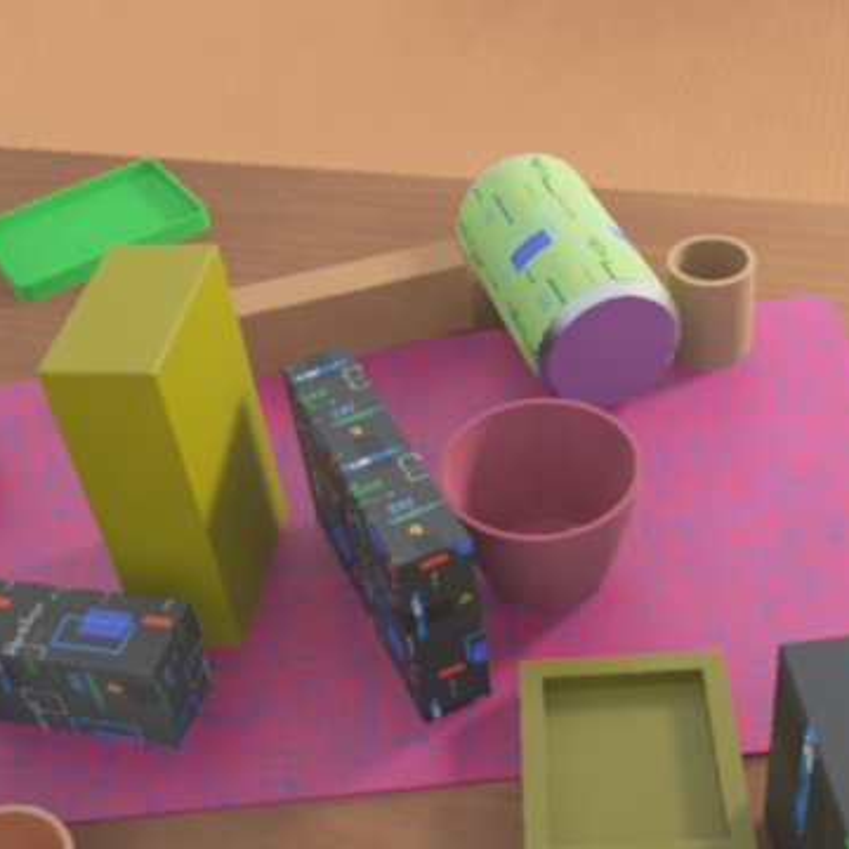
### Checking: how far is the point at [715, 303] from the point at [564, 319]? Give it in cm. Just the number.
7.4

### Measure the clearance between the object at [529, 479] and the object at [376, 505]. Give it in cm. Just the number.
0.8

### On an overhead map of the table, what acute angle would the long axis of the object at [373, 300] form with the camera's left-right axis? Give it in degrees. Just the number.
13

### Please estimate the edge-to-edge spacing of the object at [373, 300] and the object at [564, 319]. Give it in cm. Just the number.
0.4

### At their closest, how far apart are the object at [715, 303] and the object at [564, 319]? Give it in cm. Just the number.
0.5

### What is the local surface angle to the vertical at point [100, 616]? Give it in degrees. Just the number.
90

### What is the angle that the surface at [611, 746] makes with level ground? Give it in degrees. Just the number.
0

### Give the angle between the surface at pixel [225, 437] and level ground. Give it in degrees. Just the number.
90

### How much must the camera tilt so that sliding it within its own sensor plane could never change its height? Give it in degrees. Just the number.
49

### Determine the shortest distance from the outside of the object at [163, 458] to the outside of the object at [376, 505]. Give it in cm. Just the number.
1.3

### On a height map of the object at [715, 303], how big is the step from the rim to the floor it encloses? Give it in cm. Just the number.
4.3

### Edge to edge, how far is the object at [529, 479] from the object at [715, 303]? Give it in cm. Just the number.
9.7

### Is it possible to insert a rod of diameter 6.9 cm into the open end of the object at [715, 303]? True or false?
False.

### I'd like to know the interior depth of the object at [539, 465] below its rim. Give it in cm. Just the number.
5.1

